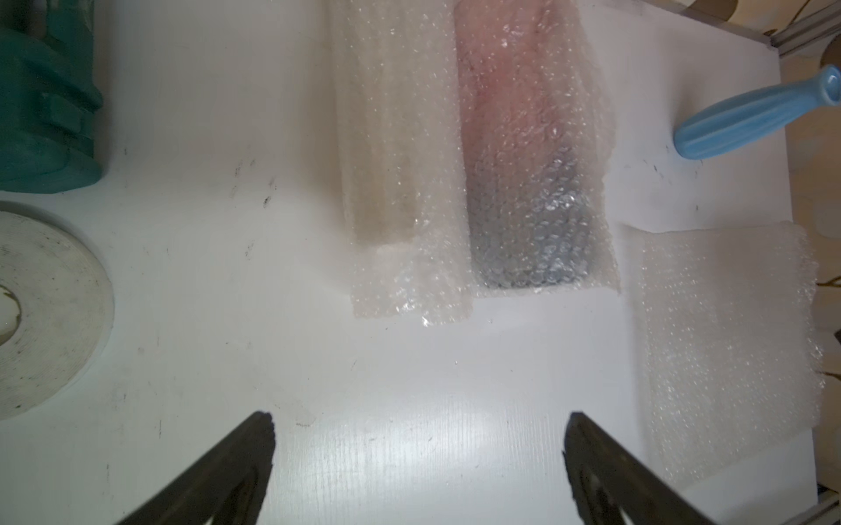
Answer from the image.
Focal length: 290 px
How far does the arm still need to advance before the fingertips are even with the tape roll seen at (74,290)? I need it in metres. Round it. 0.10 metres
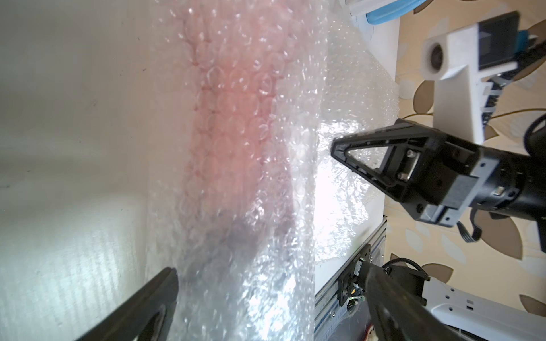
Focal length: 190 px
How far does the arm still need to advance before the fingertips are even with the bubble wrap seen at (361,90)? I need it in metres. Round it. 0.38 metres
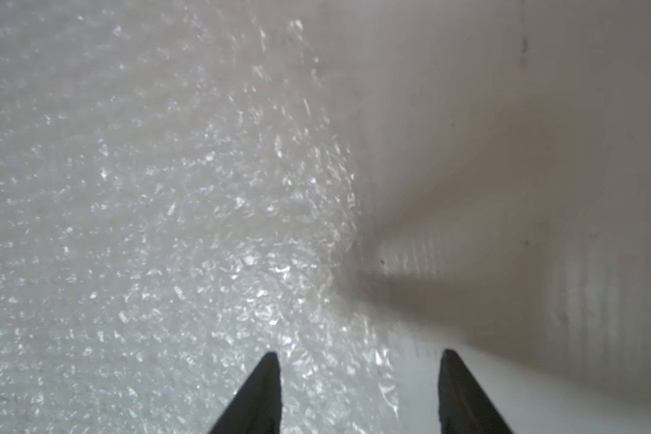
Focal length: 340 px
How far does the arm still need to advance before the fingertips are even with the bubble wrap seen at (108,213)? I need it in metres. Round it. 0.06 metres
